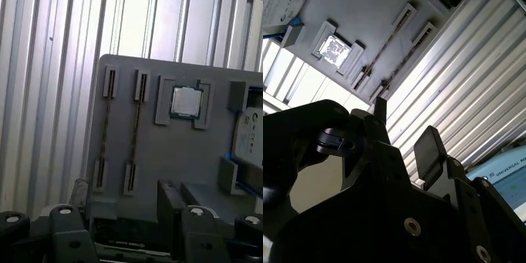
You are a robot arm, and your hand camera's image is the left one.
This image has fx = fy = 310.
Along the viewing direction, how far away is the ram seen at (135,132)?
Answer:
36 cm or so.
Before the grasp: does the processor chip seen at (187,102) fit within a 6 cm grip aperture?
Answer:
Yes.
